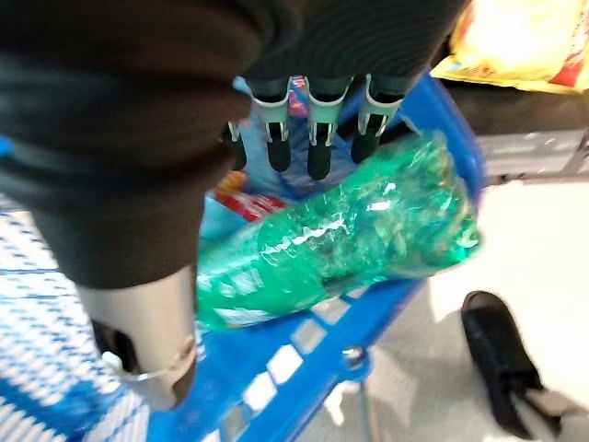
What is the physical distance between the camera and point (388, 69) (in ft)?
0.294

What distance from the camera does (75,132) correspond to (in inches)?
1.67

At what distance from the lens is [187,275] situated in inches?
2.68

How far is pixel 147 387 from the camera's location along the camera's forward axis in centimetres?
7.5

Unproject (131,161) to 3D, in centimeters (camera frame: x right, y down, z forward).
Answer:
(-2.5, -1.2, 4.8)

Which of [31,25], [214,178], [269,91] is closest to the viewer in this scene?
[31,25]

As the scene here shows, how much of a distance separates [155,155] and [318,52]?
5.5cm

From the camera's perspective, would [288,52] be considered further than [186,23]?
Yes

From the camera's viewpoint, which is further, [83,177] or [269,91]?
[269,91]

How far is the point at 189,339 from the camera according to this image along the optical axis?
0.076 meters

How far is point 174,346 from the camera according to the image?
72mm

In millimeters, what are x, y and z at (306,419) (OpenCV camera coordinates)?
(14, 105, 166)

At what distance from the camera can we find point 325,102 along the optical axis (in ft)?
0.472

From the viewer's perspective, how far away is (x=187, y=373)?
0.079 m

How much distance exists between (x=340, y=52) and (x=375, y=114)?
0.239 ft

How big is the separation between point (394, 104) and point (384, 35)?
6.7 cm

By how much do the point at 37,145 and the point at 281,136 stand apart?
0.138m

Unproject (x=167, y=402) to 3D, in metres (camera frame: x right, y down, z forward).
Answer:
(-0.032, 0.047, 0.082)

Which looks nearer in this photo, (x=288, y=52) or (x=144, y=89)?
(x=144, y=89)

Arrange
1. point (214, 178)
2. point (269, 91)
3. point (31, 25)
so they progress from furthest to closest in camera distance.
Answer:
point (269, 91), point (214, 178), point (31, 25)

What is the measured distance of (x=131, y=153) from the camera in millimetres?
47

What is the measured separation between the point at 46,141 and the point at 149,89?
0.017 m

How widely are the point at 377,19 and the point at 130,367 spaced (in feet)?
0.329
